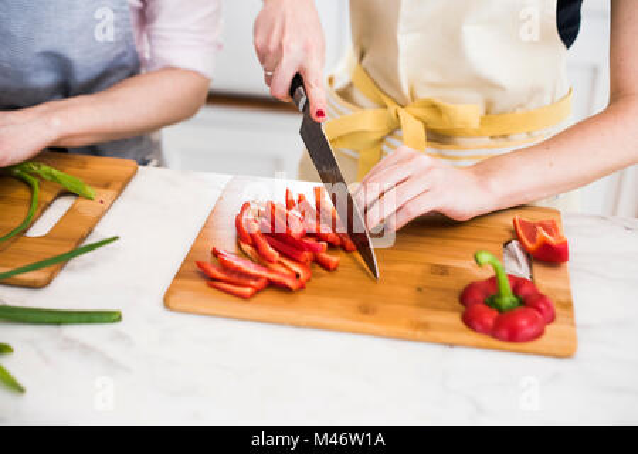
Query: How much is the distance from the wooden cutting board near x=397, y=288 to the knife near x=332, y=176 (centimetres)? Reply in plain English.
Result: The actual distance between the wooden cutting board near x=397, y=288 and the knife near x=332, y=176 is close to 14.1 centimetres.
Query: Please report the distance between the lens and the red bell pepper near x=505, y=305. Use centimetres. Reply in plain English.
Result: The range from the camera to the red bell pepper near x=505, y=305 is 95.5 centimetres.
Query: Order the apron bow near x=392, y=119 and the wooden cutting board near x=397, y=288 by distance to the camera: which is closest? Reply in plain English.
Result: For the apron bow near x=392, y=119 versus the wooden cutting board near x=397, y=288, closer to the camera is the wooden cutting board.
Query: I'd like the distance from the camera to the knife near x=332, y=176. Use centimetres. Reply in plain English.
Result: From where the picture was taken, the knife near x=332, y=176 is about 105.7 centimetres away.
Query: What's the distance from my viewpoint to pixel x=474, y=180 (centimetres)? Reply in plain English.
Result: The estimated depth of pixel x=474, y=180 from the camera is 109.4 centimetres.
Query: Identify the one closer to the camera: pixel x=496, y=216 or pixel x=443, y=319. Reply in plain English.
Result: In the depth comparison of pixel x=496, y=216 and pixel x=443, y=319, the closer one is pixel x=443, y=319.
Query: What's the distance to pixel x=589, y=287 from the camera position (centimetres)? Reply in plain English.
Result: The range from the camera to pixel x=589, y=287 is 102.8 centimetres.
